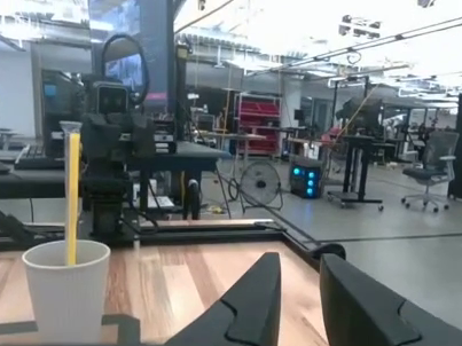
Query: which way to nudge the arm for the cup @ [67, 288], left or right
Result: Left.
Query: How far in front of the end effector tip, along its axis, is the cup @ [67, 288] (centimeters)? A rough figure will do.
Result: 22 cm.
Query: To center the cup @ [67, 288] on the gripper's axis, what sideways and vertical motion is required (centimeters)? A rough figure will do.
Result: Left 21 cm / down 15 cm.
